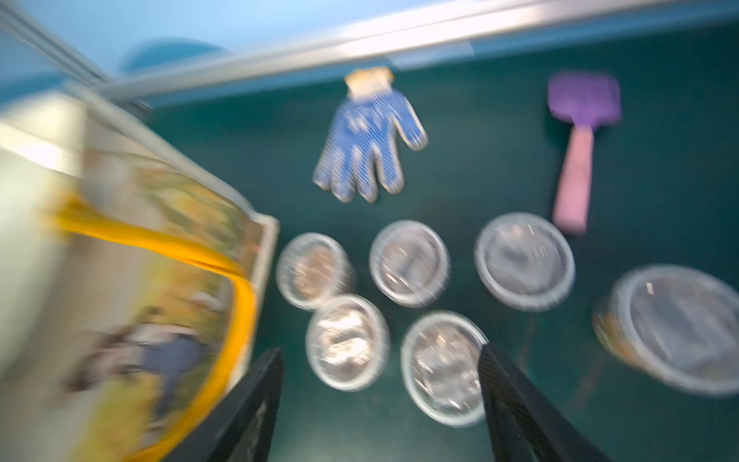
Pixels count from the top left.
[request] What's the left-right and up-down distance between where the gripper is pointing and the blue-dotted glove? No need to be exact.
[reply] left: 2 centimeters; up: 1 centimeter
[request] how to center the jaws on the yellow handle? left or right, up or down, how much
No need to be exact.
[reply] left: 18 centimeters; up: 2 centimeters
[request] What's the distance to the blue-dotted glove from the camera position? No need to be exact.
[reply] approximately 40 centimeters
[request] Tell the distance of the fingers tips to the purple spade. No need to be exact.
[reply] approximately 39 centimeters
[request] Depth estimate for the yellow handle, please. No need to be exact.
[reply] approximately 16 centimeters
